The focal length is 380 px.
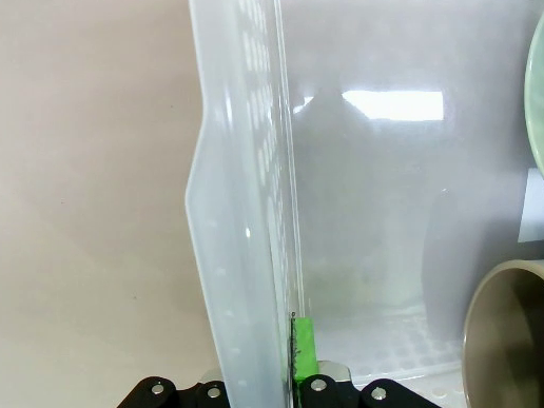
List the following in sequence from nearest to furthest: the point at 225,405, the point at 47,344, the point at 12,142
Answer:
the point at 225,405 < the point at 12,142 < the point at 47,344

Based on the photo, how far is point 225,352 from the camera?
0.086 meters

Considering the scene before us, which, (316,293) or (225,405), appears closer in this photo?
(225,405)

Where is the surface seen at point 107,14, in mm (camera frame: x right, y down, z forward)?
(-67, -80, 135)

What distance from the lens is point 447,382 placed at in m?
0.206

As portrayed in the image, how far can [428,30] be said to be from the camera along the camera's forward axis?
0.484 feet

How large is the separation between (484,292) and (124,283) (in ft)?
0.593

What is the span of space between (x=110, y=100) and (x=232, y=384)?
12.2cm

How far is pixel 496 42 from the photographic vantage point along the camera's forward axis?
14.8cm

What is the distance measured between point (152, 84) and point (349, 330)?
0.505ft

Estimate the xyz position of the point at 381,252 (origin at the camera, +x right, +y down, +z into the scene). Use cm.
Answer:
(5.3, 2.3, 17.9)

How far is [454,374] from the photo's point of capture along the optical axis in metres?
0.206

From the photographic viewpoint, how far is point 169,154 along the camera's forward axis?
15.4 cm

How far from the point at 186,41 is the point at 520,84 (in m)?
0.156

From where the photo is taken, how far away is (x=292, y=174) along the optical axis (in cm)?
16.7

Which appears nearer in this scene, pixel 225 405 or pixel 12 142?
pixel 225 405

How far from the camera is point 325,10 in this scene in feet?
0.472

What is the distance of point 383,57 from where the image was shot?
0.152m

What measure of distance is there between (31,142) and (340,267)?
0.158 meters

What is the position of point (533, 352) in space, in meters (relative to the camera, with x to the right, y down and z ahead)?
(0.151, 0.082, 0.171)

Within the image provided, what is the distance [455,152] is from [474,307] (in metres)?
0.080

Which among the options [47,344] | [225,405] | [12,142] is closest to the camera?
[225,405]
